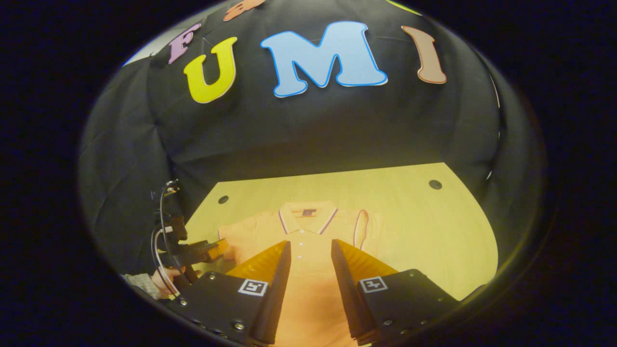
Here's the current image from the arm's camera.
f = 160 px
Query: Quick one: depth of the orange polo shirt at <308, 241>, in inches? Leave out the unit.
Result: 14.6
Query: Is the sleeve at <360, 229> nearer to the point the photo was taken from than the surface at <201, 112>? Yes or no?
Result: Yes.
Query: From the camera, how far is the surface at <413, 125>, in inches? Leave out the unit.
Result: 17.0
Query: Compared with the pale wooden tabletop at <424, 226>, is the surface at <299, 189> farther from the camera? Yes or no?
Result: Yes.
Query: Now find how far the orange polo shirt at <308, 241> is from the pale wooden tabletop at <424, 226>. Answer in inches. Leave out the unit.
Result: 12.6
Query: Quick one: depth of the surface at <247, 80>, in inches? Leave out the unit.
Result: 16.2
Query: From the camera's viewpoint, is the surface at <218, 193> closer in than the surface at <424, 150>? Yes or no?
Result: No.
